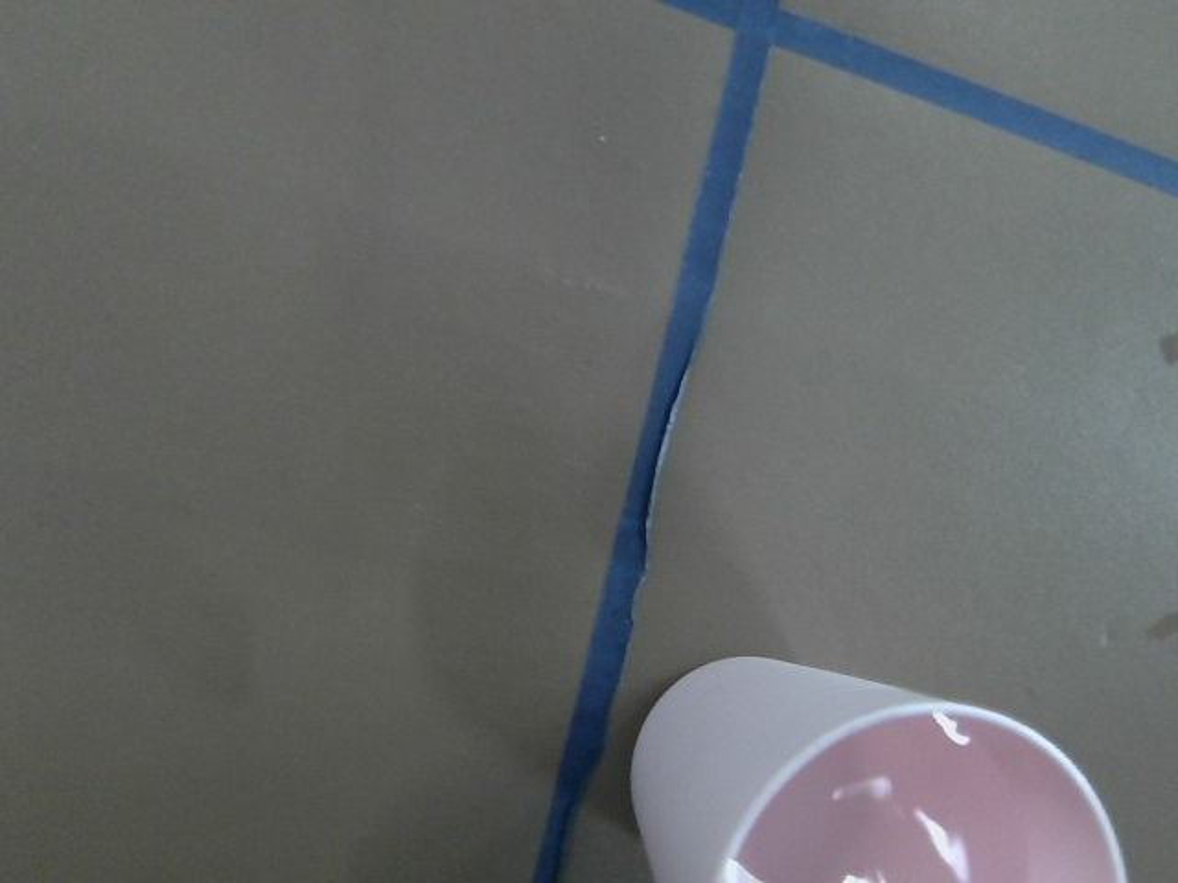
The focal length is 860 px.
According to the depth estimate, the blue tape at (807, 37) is 23.0 centimeters from the camera.
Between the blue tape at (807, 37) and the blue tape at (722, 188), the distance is 4.9 centimeters.
